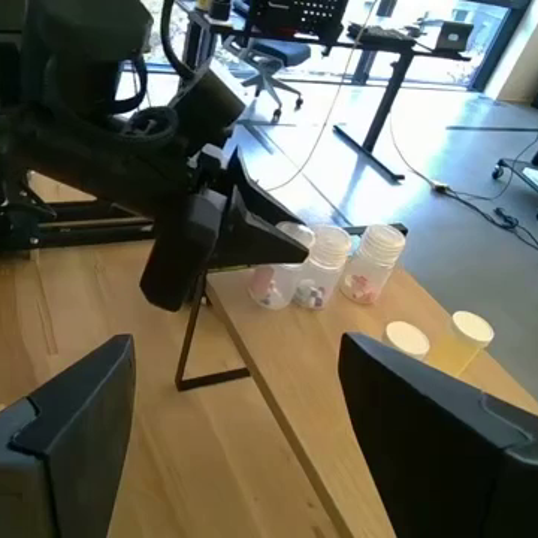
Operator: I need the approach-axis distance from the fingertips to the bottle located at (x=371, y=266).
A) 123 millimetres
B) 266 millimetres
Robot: B) 266 millimetres
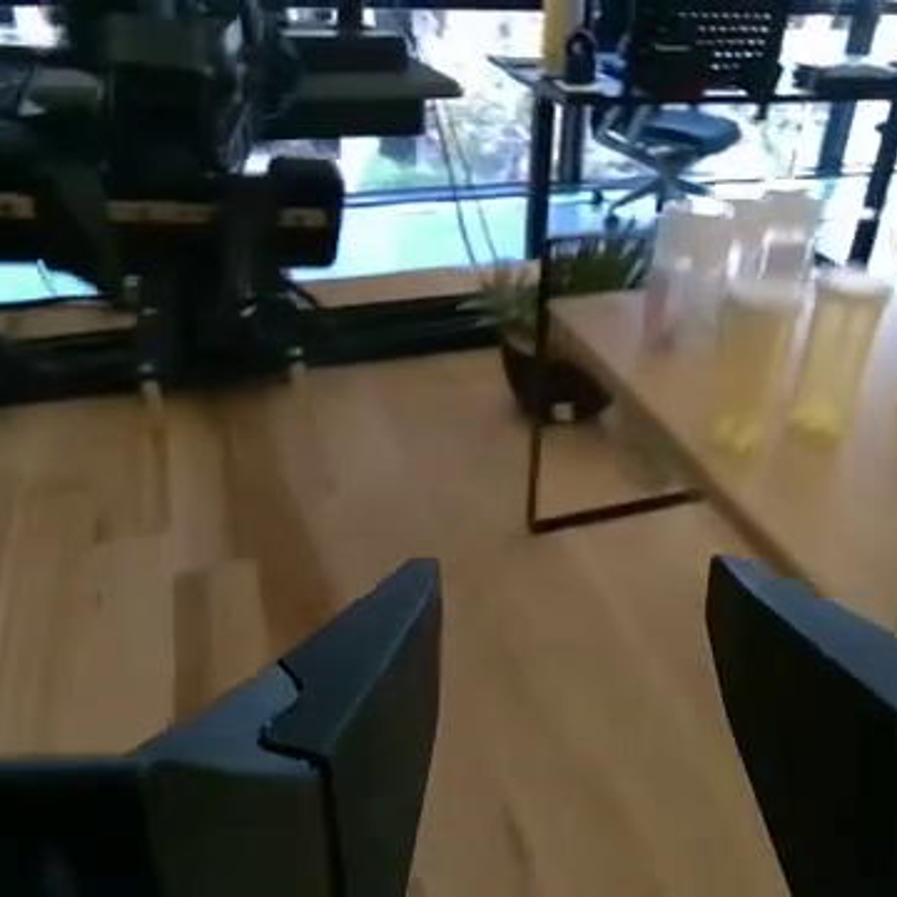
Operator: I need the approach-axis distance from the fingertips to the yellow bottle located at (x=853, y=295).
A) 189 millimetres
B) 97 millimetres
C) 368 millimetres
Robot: A) 189 millimetres
